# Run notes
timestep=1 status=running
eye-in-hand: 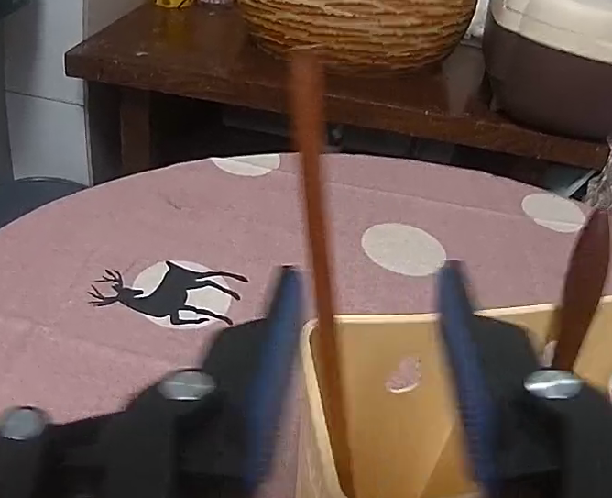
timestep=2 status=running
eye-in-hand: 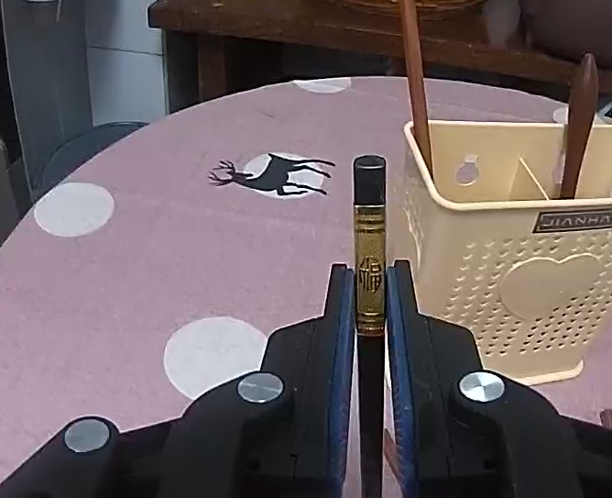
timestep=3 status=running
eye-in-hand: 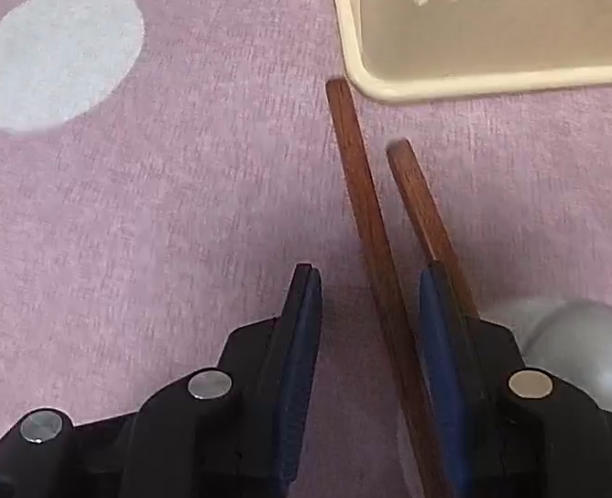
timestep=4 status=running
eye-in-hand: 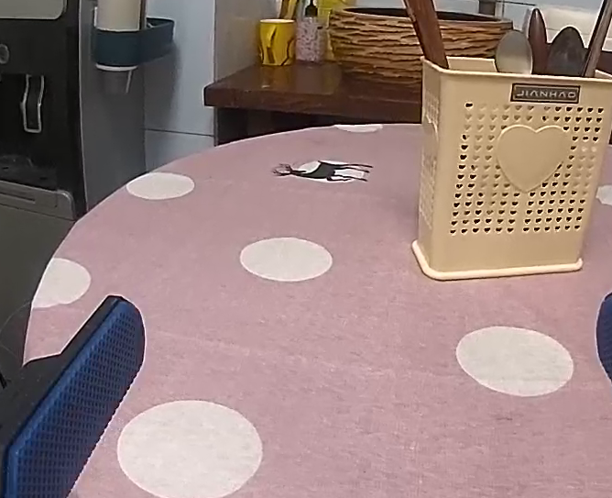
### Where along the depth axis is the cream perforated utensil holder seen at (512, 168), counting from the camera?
Around 0.367 metres

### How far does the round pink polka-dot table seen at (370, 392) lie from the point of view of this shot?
Around 0.300 metres

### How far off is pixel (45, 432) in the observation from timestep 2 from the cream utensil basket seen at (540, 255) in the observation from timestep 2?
Around 0.287 metres

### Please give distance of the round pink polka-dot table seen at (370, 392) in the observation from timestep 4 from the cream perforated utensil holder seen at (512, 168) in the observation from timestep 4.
Around 0.184 metres

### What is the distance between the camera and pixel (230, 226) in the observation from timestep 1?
Around 0.461 metres

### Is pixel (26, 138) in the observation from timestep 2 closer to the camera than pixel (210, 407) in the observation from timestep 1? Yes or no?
No

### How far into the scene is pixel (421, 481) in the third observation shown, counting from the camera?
Around 0.114 metres

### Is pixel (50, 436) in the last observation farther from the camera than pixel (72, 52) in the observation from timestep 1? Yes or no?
No

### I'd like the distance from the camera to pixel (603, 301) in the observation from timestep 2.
Around 0.287 metres

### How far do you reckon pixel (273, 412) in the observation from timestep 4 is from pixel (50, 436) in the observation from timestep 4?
Around 0.214 metres

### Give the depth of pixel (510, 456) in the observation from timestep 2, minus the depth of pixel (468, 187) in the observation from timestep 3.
-0.077 metres

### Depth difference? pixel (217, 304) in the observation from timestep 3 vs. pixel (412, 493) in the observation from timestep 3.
Around 0.022 metres

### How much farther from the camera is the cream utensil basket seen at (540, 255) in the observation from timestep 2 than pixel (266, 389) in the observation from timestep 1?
0.163 metres

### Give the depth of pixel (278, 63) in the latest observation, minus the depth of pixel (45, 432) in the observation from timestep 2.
0.958 metres

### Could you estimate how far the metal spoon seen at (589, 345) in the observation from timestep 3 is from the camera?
Around 0.110 metres

